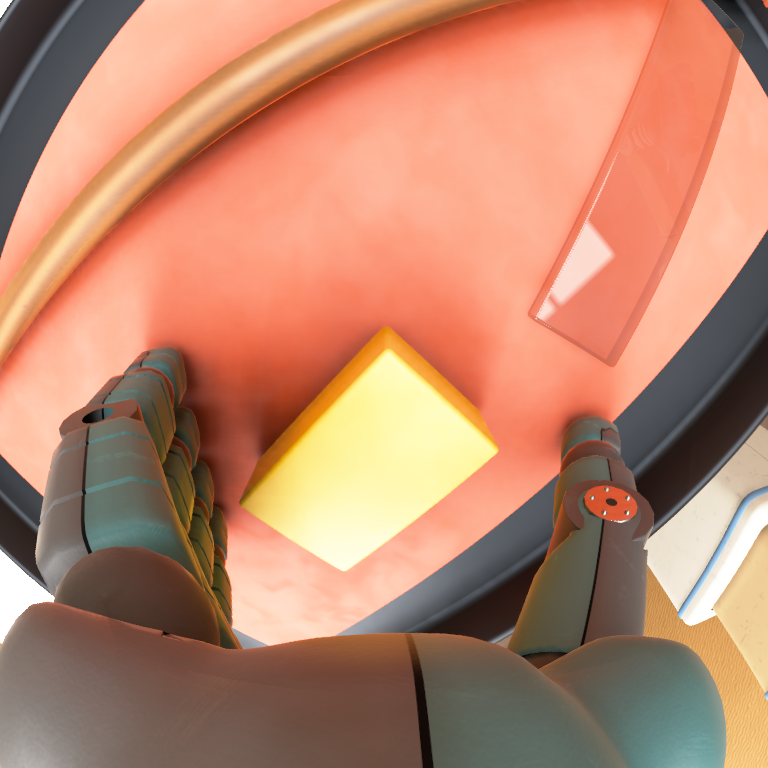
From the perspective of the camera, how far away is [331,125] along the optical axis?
4.95 inches

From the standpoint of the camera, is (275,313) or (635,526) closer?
(635,526)

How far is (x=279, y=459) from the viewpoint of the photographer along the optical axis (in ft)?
0.462

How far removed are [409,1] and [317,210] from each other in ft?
0.278

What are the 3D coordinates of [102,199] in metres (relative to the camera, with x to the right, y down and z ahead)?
(-0.101, -0.066, 0.106)

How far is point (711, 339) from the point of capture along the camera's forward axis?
6.59 inches

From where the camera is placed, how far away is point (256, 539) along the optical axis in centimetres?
19.9

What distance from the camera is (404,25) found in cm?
8.9

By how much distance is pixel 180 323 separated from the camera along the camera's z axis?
0.153m

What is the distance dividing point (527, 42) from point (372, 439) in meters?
0.172

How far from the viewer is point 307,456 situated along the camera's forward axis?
0.139 metres

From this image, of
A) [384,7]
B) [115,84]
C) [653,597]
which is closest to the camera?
[384,7]

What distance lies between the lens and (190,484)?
13.0 centimetres

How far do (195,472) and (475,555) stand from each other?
0.164 metres

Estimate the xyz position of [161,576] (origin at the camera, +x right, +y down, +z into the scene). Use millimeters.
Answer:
(-30, 26, 43)

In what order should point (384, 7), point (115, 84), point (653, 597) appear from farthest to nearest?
point (653, 597) → point (115, 84) → point (384, 7)

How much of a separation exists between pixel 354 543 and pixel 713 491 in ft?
1.798

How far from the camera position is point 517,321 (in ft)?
0.512

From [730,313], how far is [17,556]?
0.509 meters

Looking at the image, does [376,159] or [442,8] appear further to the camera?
[376,159]

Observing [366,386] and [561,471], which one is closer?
[366,386]

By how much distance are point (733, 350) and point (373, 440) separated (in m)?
0.219

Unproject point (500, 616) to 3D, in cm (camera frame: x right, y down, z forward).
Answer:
(7.2, 14.3, 20.7)
